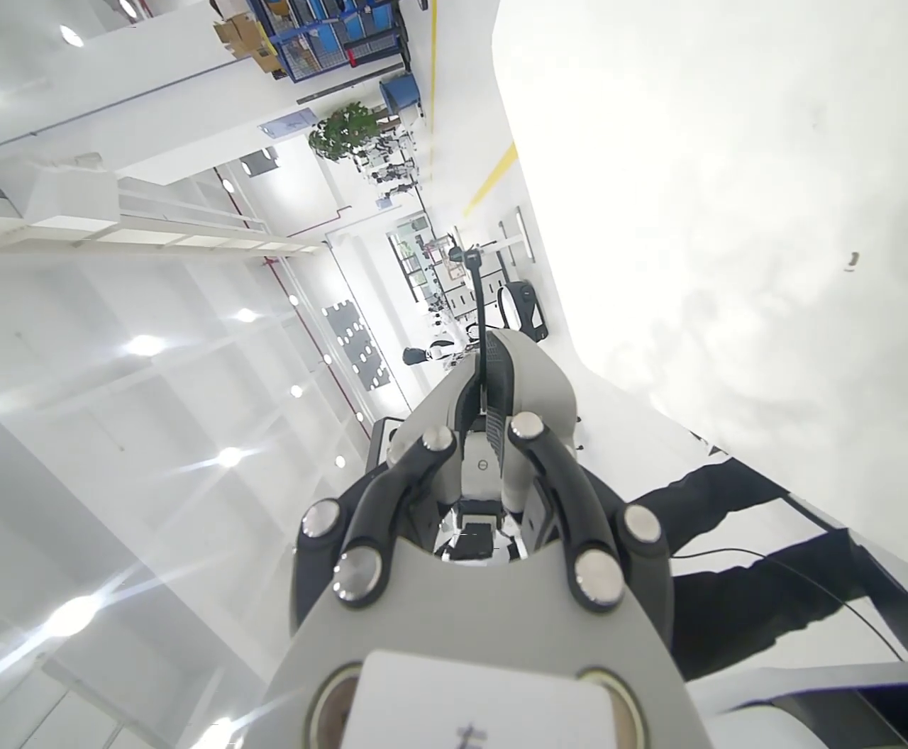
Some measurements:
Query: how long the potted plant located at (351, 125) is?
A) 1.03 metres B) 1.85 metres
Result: A
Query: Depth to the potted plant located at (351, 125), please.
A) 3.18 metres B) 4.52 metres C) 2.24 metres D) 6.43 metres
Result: B
